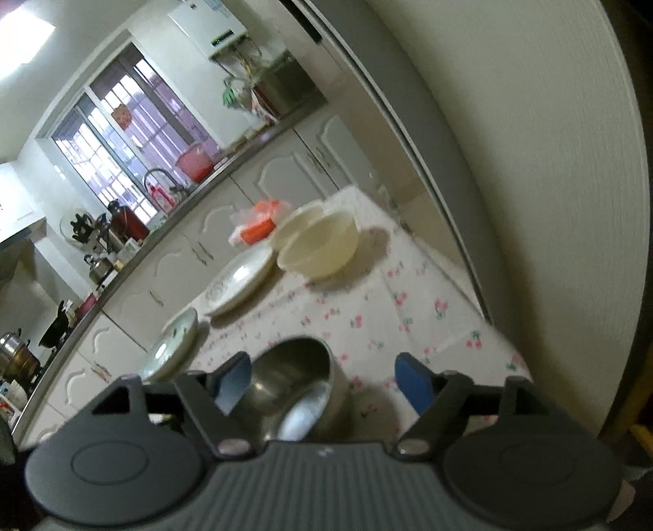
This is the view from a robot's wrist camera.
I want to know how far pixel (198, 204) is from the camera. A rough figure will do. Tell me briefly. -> Roughly 4 ft from the viewpoint.
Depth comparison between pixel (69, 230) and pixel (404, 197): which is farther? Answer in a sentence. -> Pixel (69, 230) is the more distant one.
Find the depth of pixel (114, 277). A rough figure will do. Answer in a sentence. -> I'd say 5 ft.
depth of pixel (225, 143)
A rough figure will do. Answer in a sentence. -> I'd say 5 ft.
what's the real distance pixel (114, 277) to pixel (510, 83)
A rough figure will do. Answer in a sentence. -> I'd say 7 ft.
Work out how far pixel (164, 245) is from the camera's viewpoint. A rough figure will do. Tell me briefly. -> Estimated at 5 ft.
